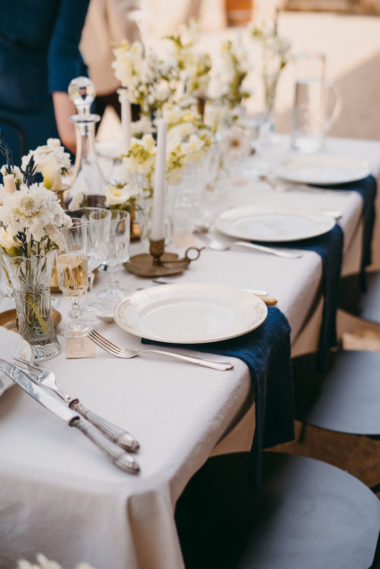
farther item, the white dinner plate located at [189, 313] vs the glass decanter:
The glass decanter.
direct distance the folded navy napkin located at [264, 379]–the white dinner plate located at [189, 313]:
0.17 m.
depth at the champagne flute located at [74, 274]:
1.51 m.
additional distance the spot at pixel [312, 443] beyond the spot at pixel [303, 486]:
0.88 m.
the folded navy napkin located at [264, 379] z distance from camera:
1.52 m.
the silver fork located at [132, 352] depth (from camera):
1.48 m.
the spot at pixel [300, 280] camera depth:
1.77 m.
depth of the spot at pixel [292, 218]:
2.09 m.
